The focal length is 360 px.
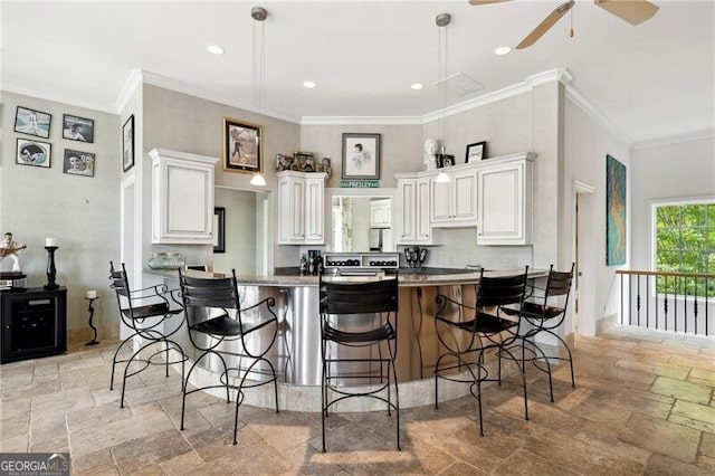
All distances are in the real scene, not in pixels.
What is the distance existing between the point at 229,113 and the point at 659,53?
16.1 ft

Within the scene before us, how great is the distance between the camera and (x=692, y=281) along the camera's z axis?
6102 millimetres

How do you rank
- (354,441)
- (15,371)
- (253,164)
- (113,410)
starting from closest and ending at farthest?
1. (354,441)
2. (113,410)
3. (15,371)
4. (253,164)

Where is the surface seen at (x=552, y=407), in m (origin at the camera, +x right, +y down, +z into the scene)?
(1.55, 1.35, 2.84)

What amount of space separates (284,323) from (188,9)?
2681 mm

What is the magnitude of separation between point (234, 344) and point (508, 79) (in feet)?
13.6

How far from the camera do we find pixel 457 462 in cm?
210

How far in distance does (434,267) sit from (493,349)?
2145 millimetres

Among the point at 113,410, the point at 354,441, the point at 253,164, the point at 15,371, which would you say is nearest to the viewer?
the point at 354,441

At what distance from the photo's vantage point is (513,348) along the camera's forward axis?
376cm

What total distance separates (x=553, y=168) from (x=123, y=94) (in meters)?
5.30

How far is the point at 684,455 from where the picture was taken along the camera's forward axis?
222 centimetres

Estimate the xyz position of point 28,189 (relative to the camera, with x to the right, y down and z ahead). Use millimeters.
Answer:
(-4008, -592, 4340)

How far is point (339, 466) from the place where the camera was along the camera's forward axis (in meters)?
2.07

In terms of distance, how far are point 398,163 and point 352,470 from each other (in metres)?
4.41

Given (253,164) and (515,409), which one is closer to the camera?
(515,409)

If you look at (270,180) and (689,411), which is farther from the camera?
(270,180)

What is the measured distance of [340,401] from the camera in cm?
272

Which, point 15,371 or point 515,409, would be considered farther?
point 15,371

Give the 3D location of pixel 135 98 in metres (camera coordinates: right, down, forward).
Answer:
(-2.63, -1.65, 4.23)

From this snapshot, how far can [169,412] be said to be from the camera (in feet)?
8.93

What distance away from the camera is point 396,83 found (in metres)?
4.36

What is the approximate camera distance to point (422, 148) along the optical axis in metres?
5.58
